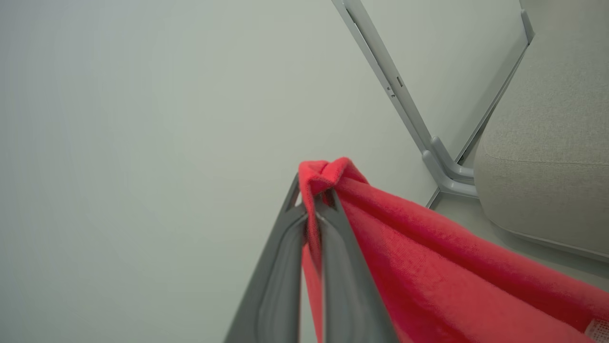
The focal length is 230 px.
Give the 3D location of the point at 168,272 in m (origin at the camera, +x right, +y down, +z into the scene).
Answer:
(-0.254, 0.203, 0.430)

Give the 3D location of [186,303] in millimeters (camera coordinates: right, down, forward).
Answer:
(-233, 275, 453)

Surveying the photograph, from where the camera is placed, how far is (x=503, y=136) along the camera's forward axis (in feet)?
1.580

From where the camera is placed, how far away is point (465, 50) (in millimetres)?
830

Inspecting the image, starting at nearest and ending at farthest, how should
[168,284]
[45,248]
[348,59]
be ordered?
1. [45,248]
2. [168,284]
3. [348,59]

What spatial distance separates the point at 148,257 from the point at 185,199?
0.389 ft

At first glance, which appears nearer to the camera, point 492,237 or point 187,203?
point 187,203

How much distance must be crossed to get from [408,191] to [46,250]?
32.78 inches

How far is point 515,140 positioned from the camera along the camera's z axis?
1.496 ft

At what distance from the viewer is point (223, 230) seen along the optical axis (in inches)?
18.65

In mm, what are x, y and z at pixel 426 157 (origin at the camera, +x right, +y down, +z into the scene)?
(389, -21, 746)

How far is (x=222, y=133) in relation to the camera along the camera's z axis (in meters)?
0.442

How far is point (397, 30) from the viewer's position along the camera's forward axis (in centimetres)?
67.1

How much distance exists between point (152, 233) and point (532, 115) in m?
0.770

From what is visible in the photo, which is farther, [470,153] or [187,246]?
[470,153]

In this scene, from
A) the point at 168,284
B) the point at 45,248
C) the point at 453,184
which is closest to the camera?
the point at 45,248

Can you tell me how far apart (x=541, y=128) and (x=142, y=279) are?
79.4 centimetres

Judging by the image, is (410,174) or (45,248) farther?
(410,174)

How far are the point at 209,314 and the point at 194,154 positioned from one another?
33.7cm

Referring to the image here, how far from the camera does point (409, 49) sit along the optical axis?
70.4cm

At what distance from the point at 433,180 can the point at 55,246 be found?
3.104 ft

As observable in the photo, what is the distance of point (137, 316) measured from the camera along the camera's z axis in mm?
410

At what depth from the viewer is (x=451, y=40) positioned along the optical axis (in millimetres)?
790
